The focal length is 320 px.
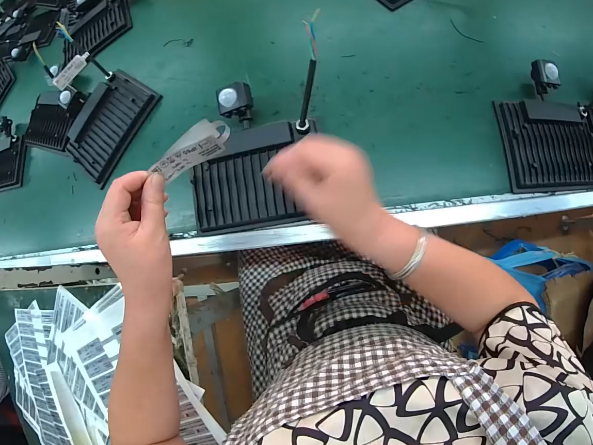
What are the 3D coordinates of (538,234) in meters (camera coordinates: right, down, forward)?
(0.957, 0.038, 0.972)

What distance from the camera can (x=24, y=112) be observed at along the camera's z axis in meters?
0.54

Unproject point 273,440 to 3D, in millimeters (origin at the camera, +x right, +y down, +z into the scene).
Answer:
(-13, 162, 196)

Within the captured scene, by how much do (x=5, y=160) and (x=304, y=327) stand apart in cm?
74.6

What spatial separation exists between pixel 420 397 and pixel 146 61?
604 mm

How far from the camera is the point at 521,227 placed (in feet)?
3.17

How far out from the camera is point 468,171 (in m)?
0.36

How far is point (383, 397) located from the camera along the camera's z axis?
203mm

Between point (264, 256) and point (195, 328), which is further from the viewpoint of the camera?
point (264, 256)

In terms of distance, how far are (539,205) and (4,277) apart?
0.73 m

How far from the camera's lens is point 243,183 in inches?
15.23

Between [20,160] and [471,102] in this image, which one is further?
[20,160]

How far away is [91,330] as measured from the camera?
39.2cm

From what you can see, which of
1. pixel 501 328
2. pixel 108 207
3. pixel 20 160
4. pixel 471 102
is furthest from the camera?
pixel 20 160

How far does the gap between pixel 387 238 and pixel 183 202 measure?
278 mm

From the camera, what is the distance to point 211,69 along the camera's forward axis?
44.0 centimetres

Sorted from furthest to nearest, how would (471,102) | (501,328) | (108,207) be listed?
(471,102)
(501,328)
(108,207)

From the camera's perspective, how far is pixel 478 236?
1051 mm

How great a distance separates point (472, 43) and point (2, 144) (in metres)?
0.98

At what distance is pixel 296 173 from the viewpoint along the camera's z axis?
0.28 m

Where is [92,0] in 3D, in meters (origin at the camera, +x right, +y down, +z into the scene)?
(-0.456, -0.530, 0.487)

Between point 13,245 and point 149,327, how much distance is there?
0.58 meters

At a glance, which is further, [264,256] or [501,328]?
[264,256]
